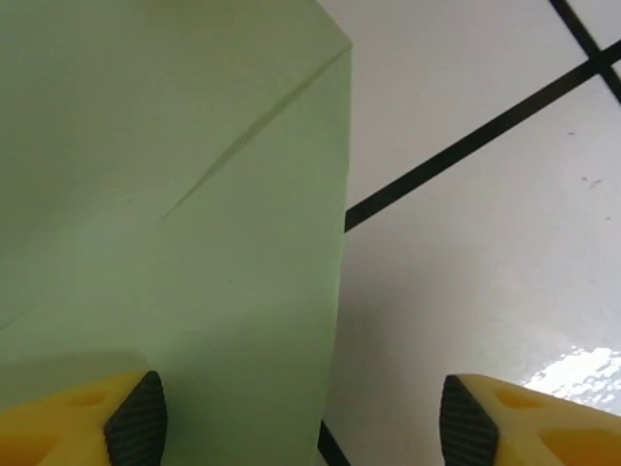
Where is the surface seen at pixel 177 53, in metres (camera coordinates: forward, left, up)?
(0.118, 0.030, 0.041)

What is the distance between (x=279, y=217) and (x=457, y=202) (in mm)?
40

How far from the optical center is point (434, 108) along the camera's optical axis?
0.121 metres

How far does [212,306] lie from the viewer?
0.371 ft

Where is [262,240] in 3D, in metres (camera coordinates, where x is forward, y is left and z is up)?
(0.115, 0.010, -0.001)

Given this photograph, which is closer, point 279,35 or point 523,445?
point 523,445

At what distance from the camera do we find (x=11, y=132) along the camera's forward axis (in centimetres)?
11.3

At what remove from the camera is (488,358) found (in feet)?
0.390

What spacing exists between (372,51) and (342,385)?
0.075 meters

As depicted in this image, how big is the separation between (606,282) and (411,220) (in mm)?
46

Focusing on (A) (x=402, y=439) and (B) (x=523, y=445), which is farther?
(A) (x=402, y=439)

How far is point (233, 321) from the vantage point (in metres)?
0.113

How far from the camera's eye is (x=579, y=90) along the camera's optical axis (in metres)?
0.123

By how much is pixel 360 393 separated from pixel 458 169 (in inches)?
2.13

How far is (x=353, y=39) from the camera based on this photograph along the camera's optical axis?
0.396 feet

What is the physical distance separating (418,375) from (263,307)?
0.037m

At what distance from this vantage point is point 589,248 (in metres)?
0.121

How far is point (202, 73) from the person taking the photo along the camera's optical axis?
11.8 centimetres

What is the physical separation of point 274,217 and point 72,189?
1.73 inches

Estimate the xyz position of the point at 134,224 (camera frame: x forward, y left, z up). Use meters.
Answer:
(0.113, 0.038, 0.002)

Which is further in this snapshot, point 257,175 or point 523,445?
point 257,175
